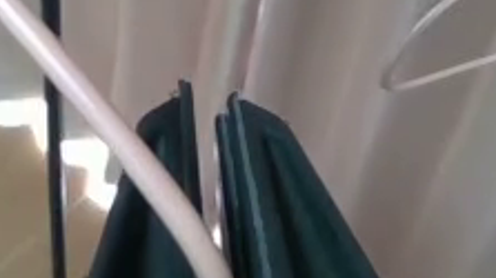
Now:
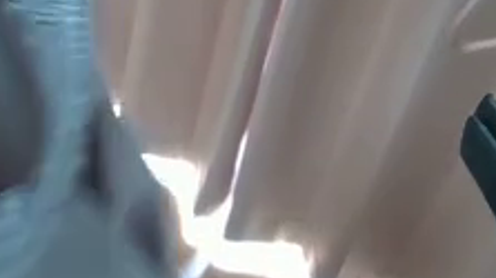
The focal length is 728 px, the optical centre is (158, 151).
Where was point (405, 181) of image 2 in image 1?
[385, 198]
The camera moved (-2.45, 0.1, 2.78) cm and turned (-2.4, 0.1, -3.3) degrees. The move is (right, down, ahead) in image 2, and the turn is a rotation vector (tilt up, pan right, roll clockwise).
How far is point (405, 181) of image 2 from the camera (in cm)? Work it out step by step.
In image 1: (385, 198)
Lens distortion: small
With the camera's turn undone = (385, 198) rotated by (2.4, -0.1, 3.3) degrees = (381, 180)
Shift in x = 381 - 405 = -24 px
Pixels from centre = 381 - 158 = 223 px
Depth = (focal length * move right - pixels from centre * move ahead) / shift = (728 * (-2.45) - 223 * 2.78) / (-24) = (-1783.6 - 619.94) / (-24) = -2403.54 / (-24) = 100.1 cm
